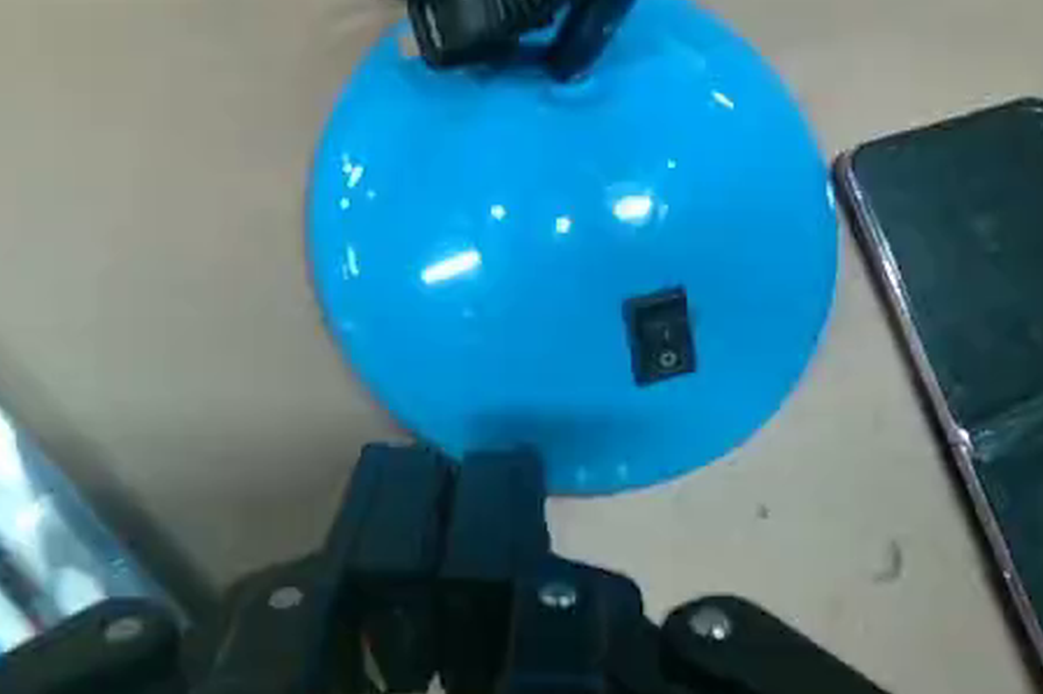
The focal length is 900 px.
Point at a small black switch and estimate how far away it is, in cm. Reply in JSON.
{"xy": [662, 334], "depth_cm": 20.7}
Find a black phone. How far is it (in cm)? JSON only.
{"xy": [1034, 345], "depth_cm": 24.7}
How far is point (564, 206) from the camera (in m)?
0.230
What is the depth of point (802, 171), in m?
0.245
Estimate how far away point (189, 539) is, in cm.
20.6
